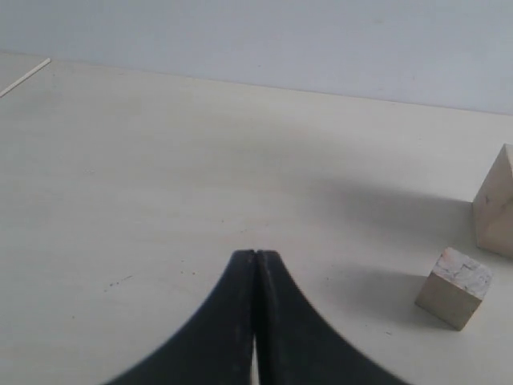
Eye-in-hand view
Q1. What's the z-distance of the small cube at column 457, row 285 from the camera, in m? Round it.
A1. In camera coordinates, the small cube at column 457, row 285 has a depth of 0.30 meters.

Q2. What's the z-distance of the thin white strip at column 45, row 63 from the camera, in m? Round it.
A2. In camera coordinates, the thin white strip at column 45, row 63 has a depth of 0.64 meters.

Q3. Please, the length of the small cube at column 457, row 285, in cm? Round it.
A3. The physical length of the small cube at column 457, row 285 comes to roughly 5 centimeters.

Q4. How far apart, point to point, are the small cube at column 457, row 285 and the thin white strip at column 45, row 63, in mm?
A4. The small cube at column 457, row 285 and the thin white strip at column 45, row 63 sit about 650 millimeters from each other.

